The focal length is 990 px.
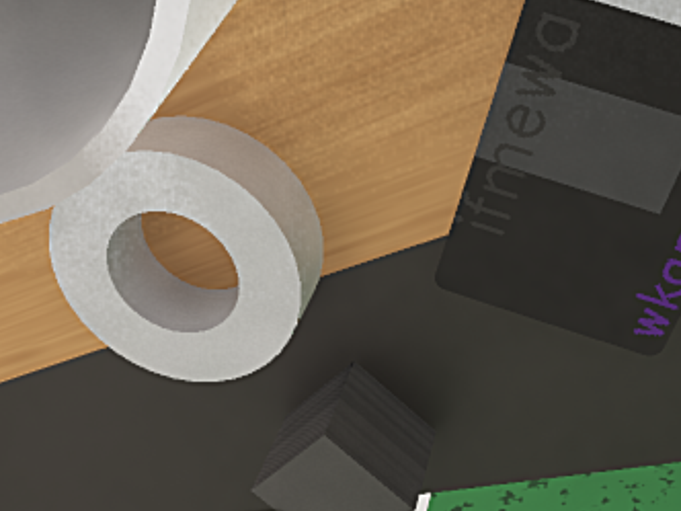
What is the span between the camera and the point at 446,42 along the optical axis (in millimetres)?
200

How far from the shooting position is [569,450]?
0.802ft

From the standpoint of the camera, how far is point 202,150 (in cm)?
21.0

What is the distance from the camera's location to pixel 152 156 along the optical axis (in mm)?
208

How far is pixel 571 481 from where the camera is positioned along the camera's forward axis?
0.708m

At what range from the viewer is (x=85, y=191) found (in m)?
0.218

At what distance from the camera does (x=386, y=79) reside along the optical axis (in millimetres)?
207

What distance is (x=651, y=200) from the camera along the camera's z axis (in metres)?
0.205
